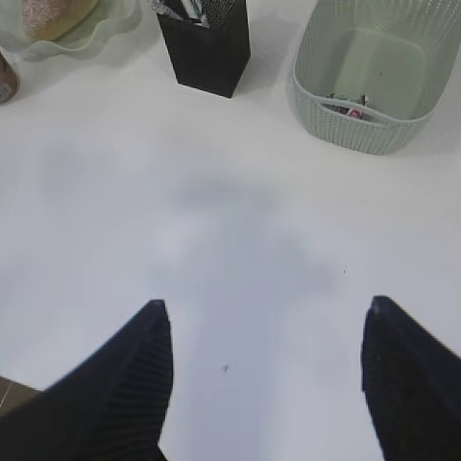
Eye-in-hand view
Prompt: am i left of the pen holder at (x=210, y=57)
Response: nope

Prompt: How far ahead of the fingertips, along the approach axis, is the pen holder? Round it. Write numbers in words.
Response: forty-four centimetres

